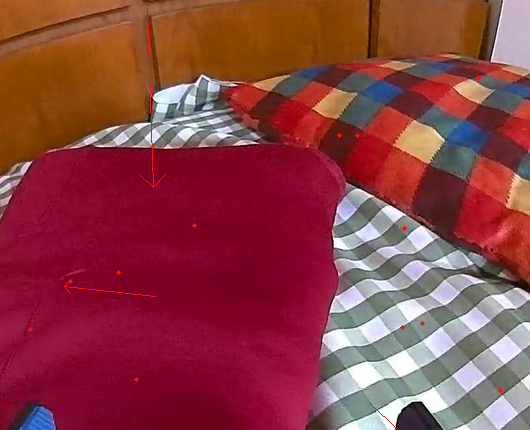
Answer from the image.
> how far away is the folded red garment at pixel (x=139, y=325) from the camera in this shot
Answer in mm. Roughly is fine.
180 mm.
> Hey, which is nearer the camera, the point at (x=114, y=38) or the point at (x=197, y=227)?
The point at (x=197, y=227).
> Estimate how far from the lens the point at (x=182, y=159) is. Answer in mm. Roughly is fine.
310 mm.
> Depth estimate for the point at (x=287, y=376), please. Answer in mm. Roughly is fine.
173 mm.
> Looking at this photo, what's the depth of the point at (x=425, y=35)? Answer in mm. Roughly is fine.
791 mm.
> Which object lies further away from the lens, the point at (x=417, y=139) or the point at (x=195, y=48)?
The point at (x=195, y=48).
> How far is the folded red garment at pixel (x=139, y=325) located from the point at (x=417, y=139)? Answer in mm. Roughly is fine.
278 mm.
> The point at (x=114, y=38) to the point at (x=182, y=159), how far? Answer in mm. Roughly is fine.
298 mm.
